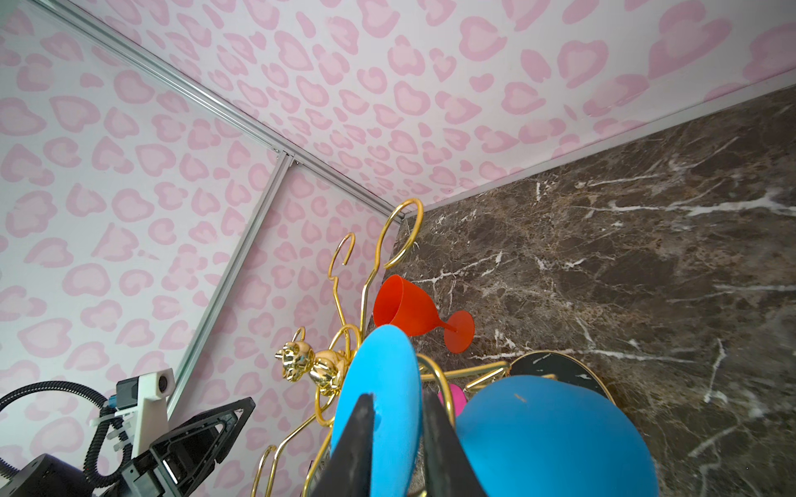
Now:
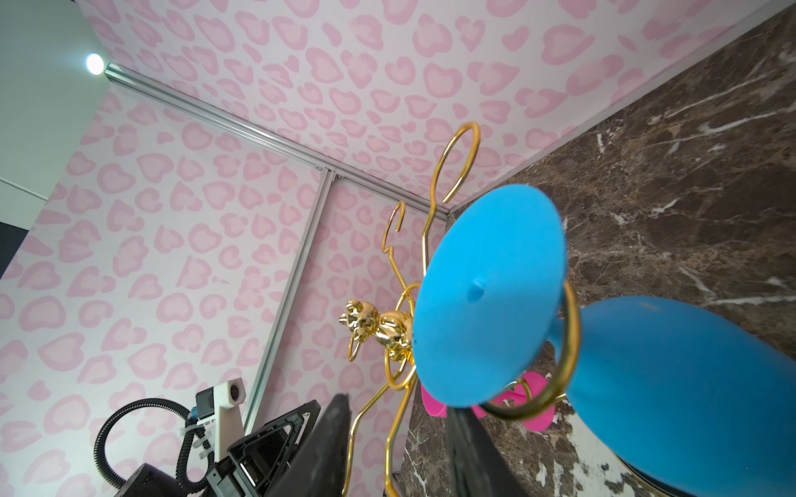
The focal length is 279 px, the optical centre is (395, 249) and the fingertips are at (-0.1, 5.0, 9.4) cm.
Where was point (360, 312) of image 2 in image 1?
[295, 353]
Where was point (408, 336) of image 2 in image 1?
[338, 379]
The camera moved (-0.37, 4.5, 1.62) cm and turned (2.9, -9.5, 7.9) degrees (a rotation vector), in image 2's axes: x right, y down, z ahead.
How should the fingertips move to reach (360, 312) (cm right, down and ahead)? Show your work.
Same point in image 1: (295, 353)
Lens distortion: small
Without the rotation = (295, 353) rotated by (-2.9, 9.5, -7.9) degrees = (359, 374)
Disparity in y = 374 - 312 = 62 px
Pixels from centre = 374 - 249 = 125 px
Depth = (focal length * move down - pixels from centre * move ahead) / disparity = (279 * 4.5 - 125 * 1.62) / 62 = (1255.5 - 202.5) / 62 = 1053 / 62 = 17.0 cm
Right of the camera ~ -2.2 cm
Down from the camera ~ 3.6 cm
Offset = (right, down, depth) - fingertips = (-2.2, 3.6, 17.0) - (-0.1, 5.0, 9.4) = (-2.1, -1.4, 7.6) cm
Between the fingers? no
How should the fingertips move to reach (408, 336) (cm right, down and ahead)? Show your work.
Same point in image 1: (338, 379)
Lens distortion: small
Without the rotation = (338, 379) rotated by (-2.9, 9.5, -7.9) degrees = (403, 398)
Disparity in y = 398 - 336 = 62 px
Pixels from centre = 398 - 249 = 149 px
Depth = (focal length * move down - pixels from centre * move ahead) / disparity = (279 * 4.5 - 149 * 1.62) / 62 = (1255.5 - 241.38) / 62 = 1014.12 / 62 = 16.4 cm
Right of the camera ~ 0.7 cm
Down from the camera ~ 4.8 cm
Offset = (right, down, depth) - fingertips = (0.7, 4.8, 16.4) - (-0.1, 5.0, 9.4) = (0.8, -0.2, 7.0) cm
Between the fingers? no
